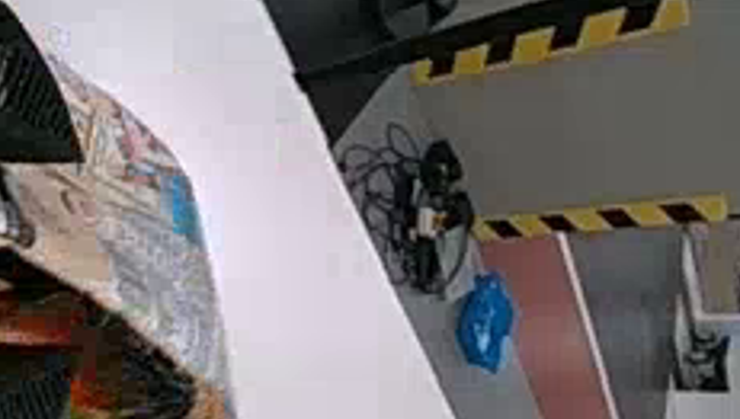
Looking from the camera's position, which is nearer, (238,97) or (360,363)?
(238,97)

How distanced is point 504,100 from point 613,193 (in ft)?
1.460

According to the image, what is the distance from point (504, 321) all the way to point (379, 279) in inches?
77.54

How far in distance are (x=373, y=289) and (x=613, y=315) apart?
13.270 ft

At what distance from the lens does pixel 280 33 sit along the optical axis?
1.720 m

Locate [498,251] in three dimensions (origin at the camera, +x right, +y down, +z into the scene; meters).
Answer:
(0.534, 0.182, 3.032)

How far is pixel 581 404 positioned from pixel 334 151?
251.0cm

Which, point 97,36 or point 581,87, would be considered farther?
point 581,87

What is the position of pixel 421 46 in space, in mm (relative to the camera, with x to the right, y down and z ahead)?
(93, -313, 1377)

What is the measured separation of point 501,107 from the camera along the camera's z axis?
7.352ft

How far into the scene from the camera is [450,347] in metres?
2.323

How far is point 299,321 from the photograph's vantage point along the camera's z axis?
49.2 centimetres

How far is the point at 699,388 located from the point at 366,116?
210.82 inches

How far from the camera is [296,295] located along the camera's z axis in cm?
49.0

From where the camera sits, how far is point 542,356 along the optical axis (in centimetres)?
338.3

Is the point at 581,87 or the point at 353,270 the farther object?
the point at 581,87

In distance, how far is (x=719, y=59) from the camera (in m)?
1.929

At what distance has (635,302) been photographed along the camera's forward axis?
4.864 meters

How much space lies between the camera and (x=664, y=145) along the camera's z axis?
2.106 metres

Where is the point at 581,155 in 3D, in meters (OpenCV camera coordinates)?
(0.638, -0.163, 2.219)

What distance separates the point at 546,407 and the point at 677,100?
6.105 feet

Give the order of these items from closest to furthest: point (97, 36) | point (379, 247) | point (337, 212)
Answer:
point (97, 36), point (337, 212), point (379, 247)

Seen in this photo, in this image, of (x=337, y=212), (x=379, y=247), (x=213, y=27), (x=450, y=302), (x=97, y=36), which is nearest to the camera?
(x=97, y=36)
